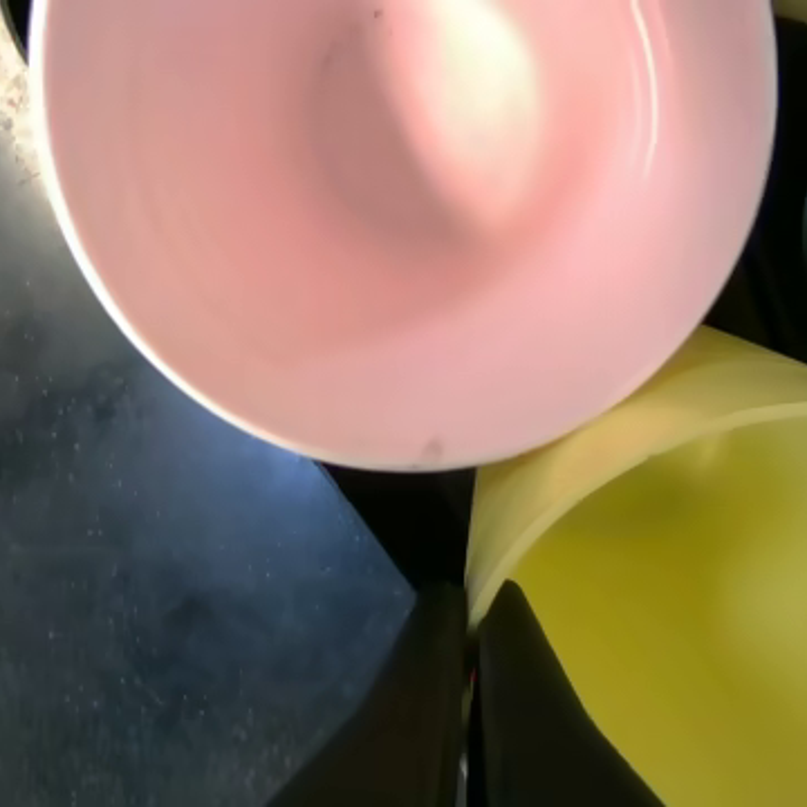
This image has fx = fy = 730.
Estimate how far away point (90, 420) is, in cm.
17.8
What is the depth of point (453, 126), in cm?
14.0
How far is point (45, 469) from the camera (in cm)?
18.3
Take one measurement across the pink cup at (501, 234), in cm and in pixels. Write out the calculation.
Physical size: about 7.9 cm
Endpoints: (66, 234), (745, 234)
Apparent size = 745 - 66 = 679 px
